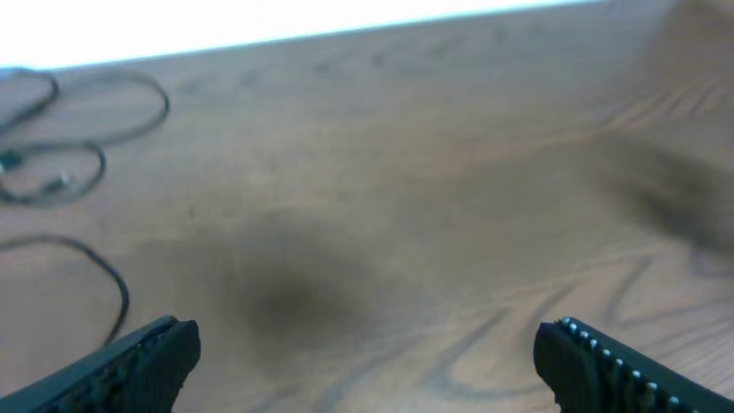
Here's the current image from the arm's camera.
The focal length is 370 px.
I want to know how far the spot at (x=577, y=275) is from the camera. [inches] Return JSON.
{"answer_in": 15.9}
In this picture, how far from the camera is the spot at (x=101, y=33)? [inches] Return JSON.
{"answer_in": 20.8}
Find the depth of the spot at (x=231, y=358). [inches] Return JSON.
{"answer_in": 13.1}
